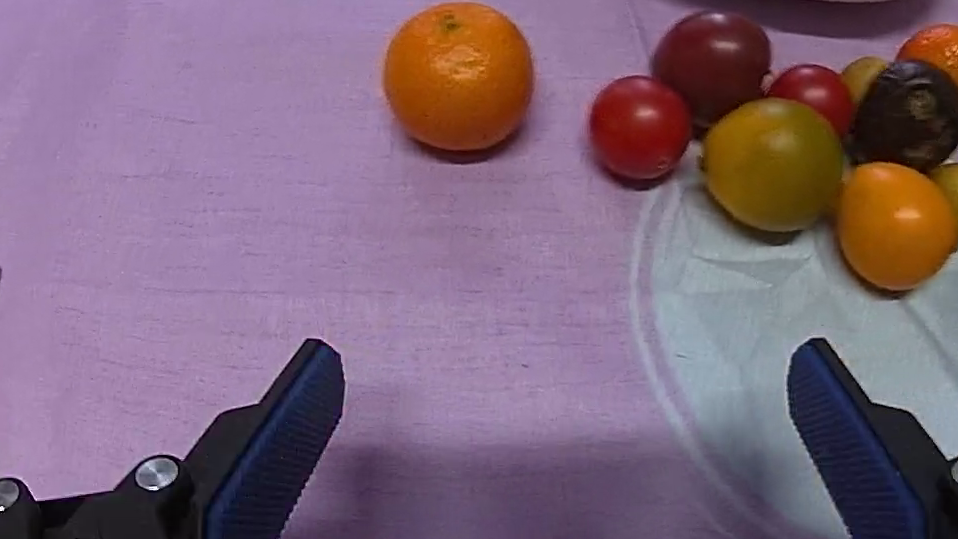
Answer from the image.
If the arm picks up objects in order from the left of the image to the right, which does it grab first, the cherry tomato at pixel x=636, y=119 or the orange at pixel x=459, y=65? the orange
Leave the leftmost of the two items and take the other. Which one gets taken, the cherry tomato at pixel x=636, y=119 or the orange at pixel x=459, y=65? the cherry tomato
